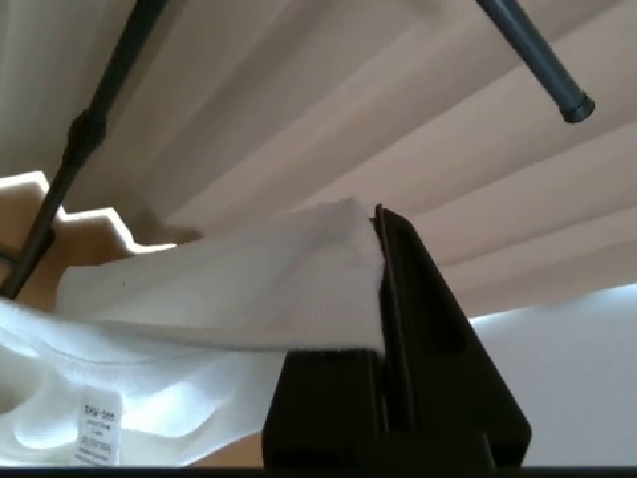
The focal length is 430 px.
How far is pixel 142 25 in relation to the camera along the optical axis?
1.183 ft

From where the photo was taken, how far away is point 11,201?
43.44 inches

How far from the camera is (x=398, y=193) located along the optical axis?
85.6 cm

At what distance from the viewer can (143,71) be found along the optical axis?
79.9 centimetres

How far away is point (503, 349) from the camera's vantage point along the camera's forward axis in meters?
1.030

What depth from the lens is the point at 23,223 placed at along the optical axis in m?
1.107

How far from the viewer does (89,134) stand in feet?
1.550

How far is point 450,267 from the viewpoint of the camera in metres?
0.997
